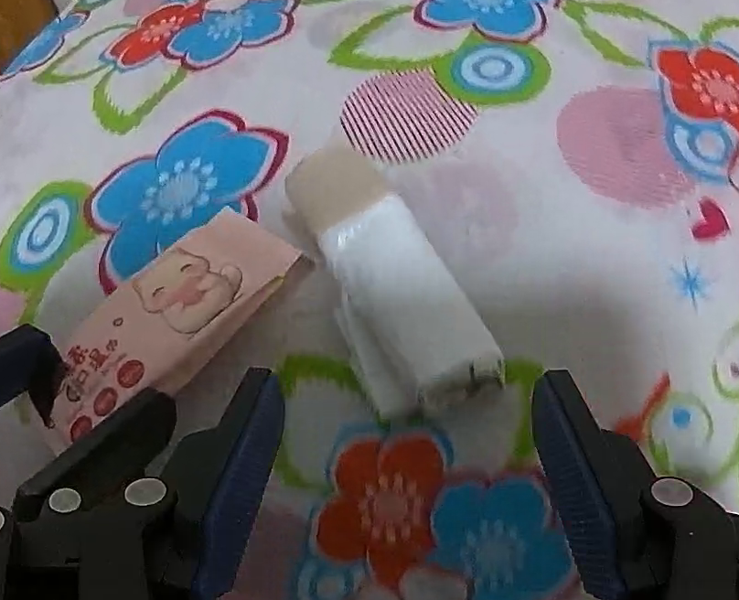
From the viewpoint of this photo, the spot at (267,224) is 0.191 m away.
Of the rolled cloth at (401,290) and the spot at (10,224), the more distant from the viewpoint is the spot at (10,224).
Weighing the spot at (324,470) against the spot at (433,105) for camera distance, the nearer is the spot at (324,470).
